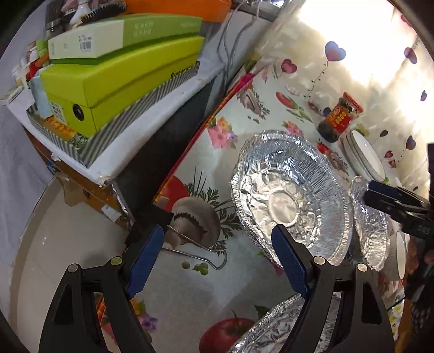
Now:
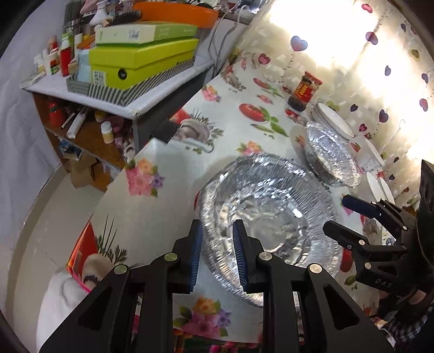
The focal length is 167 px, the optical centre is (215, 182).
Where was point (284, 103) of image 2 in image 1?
[314, 132]
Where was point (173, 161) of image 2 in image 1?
[165, 292]
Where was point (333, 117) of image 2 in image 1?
[366, 150]
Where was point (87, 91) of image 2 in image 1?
[44, 133]
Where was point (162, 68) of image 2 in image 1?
[145, 88]
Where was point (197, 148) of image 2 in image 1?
[201, 264]
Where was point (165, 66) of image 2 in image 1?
[151, 84]
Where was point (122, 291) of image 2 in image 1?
on the gripper
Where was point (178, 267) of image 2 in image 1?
on the gripper
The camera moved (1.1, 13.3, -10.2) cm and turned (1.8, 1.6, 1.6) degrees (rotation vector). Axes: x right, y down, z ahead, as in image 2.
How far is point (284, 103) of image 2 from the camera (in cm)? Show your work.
In image 1: (314, 132)
Lens distortion: too large to triangulate
Depth ≈ 46.0 cm
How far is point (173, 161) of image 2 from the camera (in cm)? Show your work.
In image 1: (165, 292)
Lens distortion: too large to triangulate
Depth ≈ 21.9 cm
